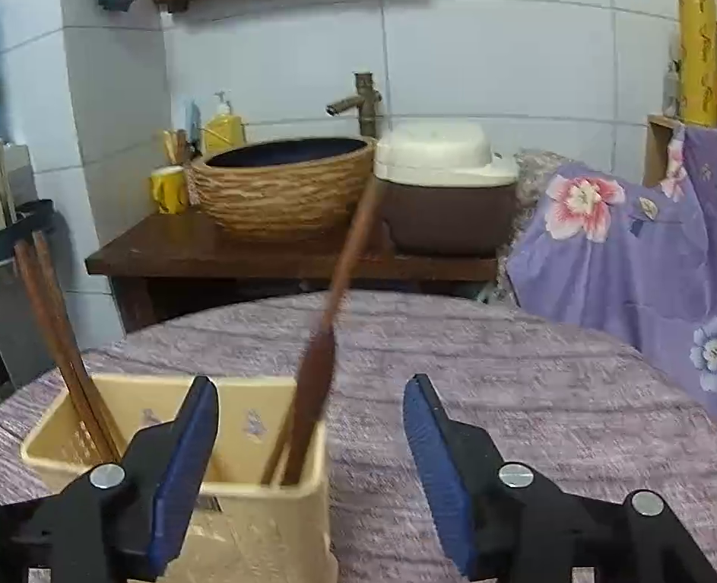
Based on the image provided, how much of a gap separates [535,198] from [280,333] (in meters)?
0.505

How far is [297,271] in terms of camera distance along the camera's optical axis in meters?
0.776

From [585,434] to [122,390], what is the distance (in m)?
0.364

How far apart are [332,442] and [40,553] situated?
0.341 metres

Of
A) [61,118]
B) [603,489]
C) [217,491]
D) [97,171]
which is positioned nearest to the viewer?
[217,491]

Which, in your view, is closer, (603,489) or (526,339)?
(603,489)

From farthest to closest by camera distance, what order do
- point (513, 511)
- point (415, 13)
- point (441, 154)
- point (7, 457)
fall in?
point (415, 13) > point (441, 154) > point (7, 457) > point (513, 511)

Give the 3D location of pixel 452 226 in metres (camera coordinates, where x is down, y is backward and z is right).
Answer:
(-0.098, -0.700, 0.144)

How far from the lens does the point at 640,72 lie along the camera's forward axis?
0.947 meters

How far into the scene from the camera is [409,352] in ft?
1.656

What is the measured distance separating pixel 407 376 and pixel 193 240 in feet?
1.955

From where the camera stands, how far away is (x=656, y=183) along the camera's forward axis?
3.340ft

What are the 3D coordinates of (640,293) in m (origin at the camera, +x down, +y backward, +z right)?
(0.009, -0.646, 0.449)

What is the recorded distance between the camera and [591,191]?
0.677m

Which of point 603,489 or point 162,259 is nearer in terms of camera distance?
point 603,489

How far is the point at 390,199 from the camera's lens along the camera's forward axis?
723mm

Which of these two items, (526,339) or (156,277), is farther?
(156,277)

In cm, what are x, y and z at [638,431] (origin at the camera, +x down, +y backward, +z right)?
(12.8, -35.4, 25.4)

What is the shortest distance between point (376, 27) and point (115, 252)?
2.598 ft

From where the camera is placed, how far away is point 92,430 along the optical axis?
21.7cm

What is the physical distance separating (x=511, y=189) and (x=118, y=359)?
603mm

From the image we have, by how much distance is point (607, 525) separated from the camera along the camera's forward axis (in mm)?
72

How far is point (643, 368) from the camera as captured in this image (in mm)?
423
